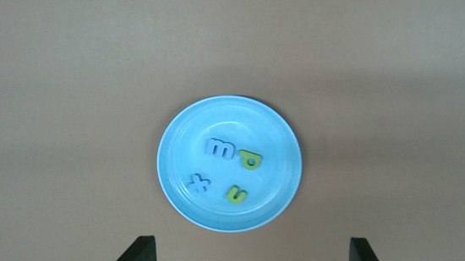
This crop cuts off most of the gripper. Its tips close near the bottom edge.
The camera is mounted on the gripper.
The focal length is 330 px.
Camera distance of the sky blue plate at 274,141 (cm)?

47.1

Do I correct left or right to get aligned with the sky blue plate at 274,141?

right

